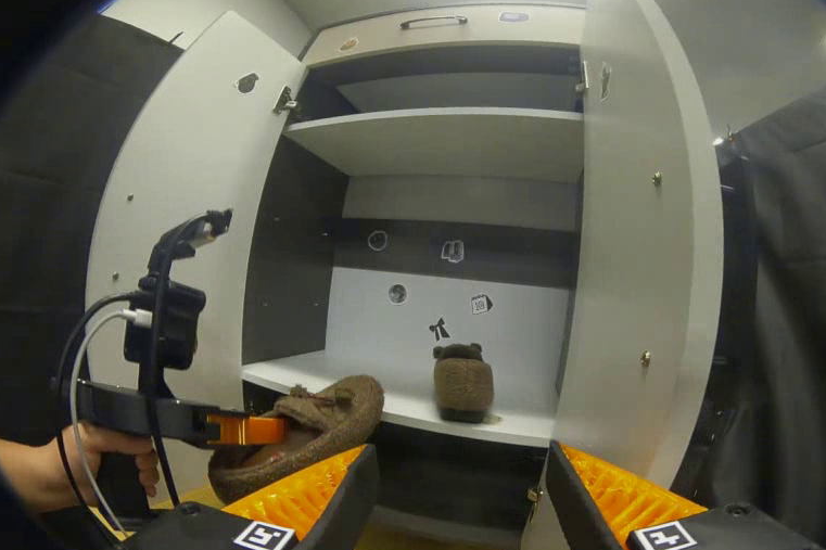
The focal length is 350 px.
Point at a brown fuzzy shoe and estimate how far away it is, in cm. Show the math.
Location: (460, 369)
Edge pixels: (434, 384), (493, 382)
Span in pixels = sqrt((493 - 434)^2 + (384 - 382)^2) = 59 px
Real span: about 7.2 cm
Distance = focal length * real span / span in pixels = 350 * 7.2 / 59 = 42.7 cm
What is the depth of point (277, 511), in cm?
7.9
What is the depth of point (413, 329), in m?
0.69
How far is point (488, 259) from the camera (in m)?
0.66
